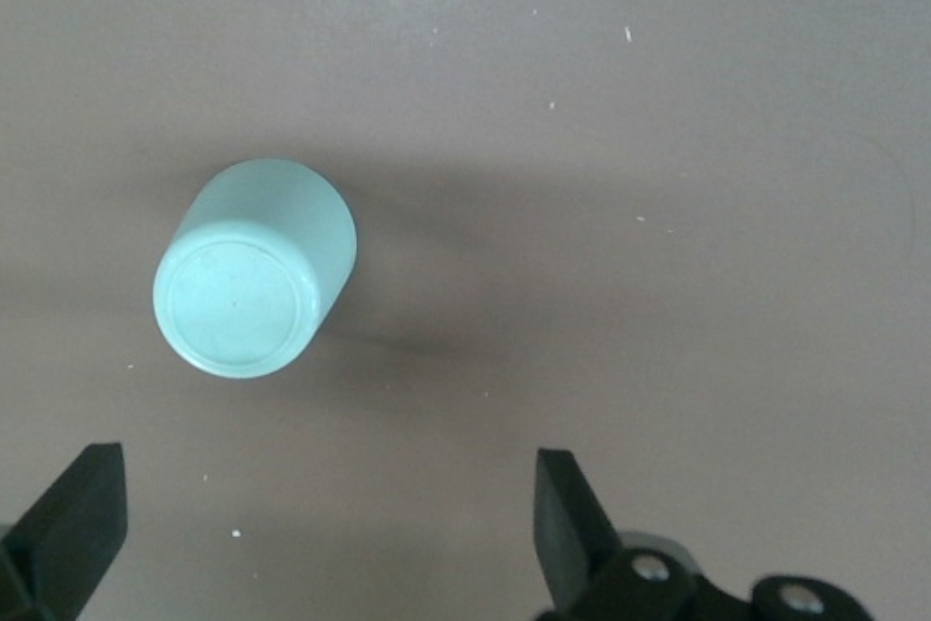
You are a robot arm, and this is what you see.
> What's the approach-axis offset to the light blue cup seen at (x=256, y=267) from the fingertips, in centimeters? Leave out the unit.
6.8
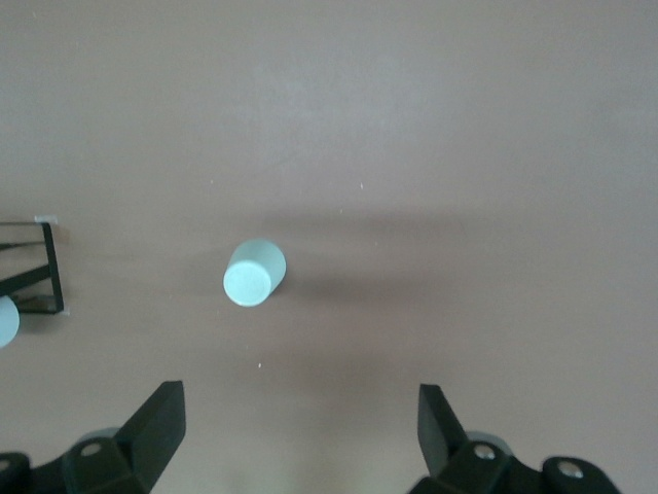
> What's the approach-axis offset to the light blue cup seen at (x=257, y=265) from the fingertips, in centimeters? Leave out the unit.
30.5
